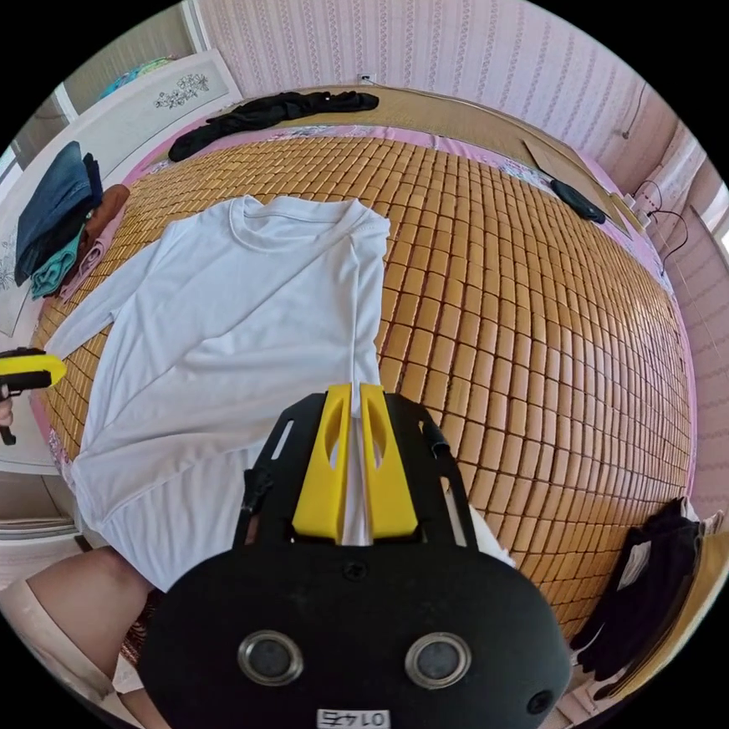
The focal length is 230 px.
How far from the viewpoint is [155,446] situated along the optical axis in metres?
0.181

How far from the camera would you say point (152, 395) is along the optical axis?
7.88 inches

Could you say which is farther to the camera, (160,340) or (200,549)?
(160,340)

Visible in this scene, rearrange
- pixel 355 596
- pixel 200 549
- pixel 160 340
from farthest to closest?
pixel 160 340
pixel 200 549
pixel 355 596

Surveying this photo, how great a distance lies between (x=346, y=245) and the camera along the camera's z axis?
27.0cm

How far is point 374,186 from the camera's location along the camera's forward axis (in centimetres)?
32.2

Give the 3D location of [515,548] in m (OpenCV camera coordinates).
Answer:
(0.160, 0.183, 0.164)

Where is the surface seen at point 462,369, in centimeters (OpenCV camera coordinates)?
(9.9, 0.3, 22.5)

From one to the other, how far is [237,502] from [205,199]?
20.92 inches

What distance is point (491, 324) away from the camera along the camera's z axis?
24.2 cm

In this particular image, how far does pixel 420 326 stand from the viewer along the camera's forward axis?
9.43 inches

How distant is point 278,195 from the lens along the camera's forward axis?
0.322m

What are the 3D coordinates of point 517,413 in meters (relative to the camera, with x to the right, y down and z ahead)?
(0.159, 0.047, 0.210)

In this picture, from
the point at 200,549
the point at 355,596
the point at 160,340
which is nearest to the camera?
the point at 355,596

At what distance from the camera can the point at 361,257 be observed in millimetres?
262

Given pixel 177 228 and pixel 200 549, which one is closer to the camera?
pixel 200 549

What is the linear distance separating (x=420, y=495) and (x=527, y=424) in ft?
0.694

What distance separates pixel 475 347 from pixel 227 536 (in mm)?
312

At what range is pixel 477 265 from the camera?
268 mm

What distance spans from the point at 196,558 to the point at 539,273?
55.2cm

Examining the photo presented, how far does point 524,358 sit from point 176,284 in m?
0.458

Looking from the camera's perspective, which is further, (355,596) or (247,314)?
(247,314)

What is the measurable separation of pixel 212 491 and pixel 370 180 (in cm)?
48.4
